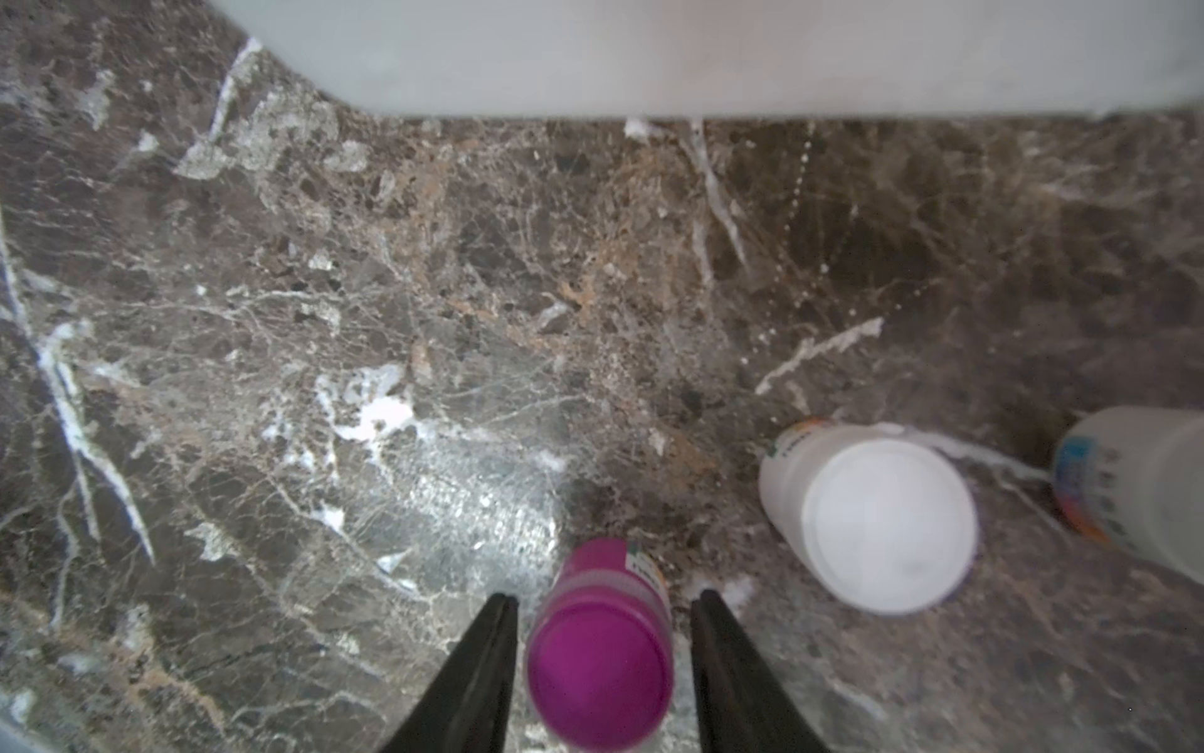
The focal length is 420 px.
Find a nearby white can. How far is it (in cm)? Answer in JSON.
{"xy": [874, 521], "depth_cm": 8.4}
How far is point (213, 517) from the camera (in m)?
0.14
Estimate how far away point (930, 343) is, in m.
0.11
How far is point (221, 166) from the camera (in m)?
0.14
